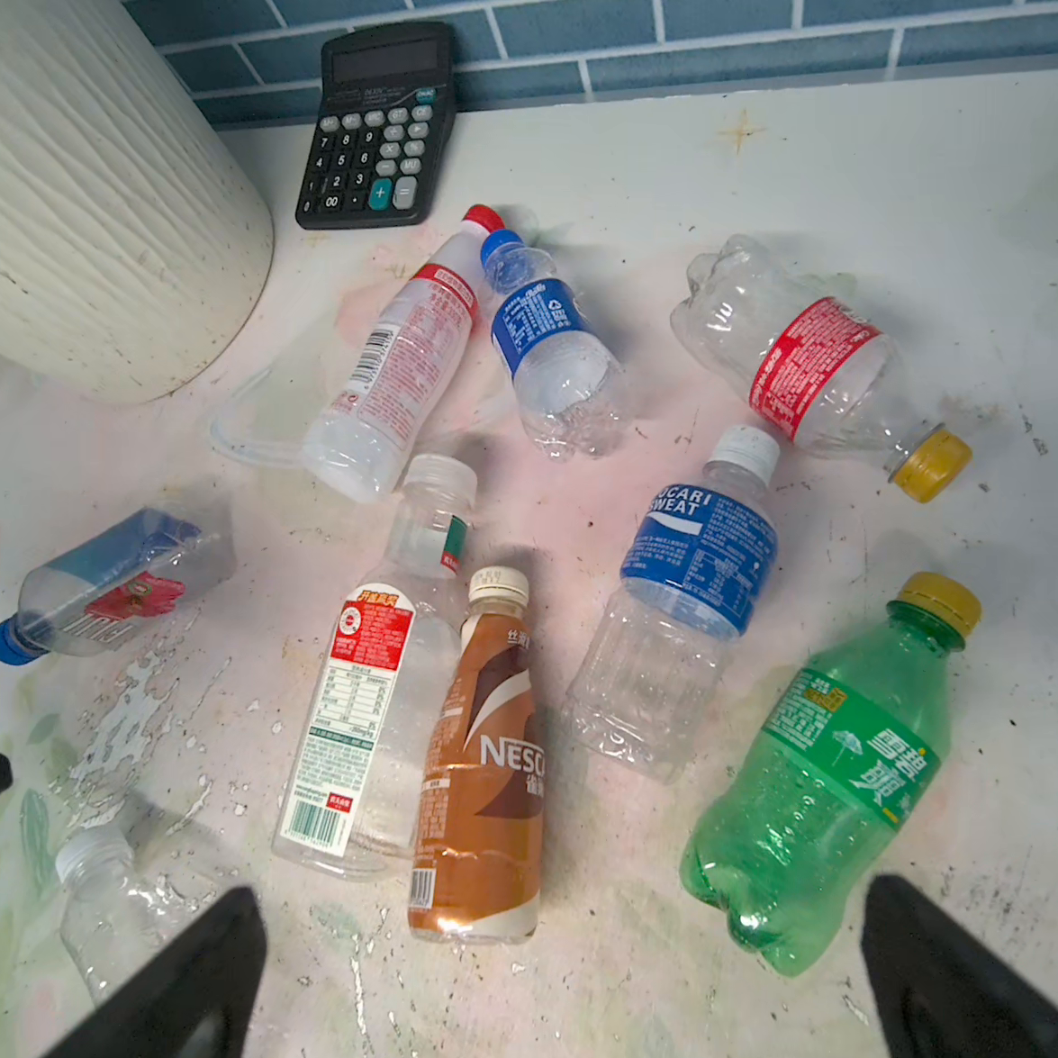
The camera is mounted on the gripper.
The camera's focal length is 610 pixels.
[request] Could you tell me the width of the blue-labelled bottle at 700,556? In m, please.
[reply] That'd be about 0.060 m.
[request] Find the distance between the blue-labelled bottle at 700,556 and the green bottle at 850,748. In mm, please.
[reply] Straight line: 90 mm.
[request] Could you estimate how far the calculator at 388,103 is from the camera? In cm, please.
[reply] Estimated at 47.7 cm.
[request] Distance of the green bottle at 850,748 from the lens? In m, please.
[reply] About 0.231 m.
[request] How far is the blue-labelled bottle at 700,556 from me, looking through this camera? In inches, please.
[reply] 10.4 in or so.
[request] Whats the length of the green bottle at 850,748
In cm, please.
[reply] close to 16.2 cm
